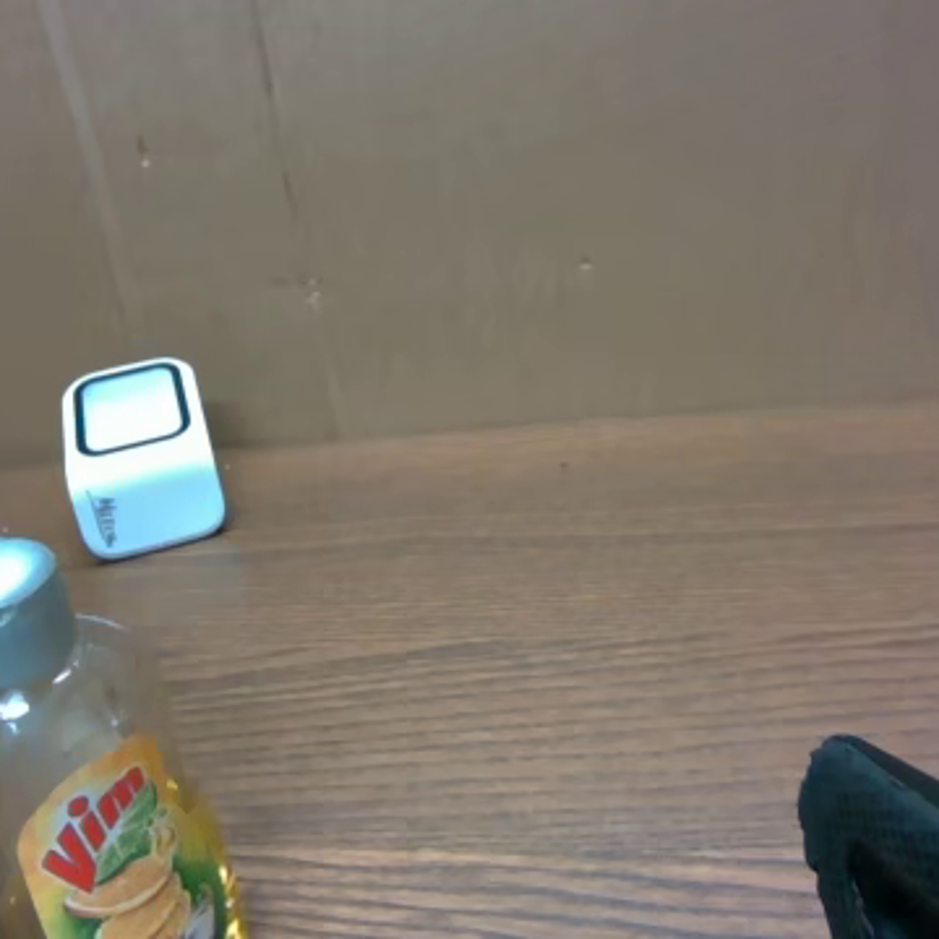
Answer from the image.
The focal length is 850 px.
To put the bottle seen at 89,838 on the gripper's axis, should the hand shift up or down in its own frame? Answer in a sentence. In the end effector's frame, pointing straight at the bottle seen at 89,838 requires the gripper to move down.
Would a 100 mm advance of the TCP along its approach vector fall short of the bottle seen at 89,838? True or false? false
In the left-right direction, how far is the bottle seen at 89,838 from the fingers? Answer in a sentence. The side-to-side move that centers the gripper on the bottle seen at 89,838 is 0.079 m left.
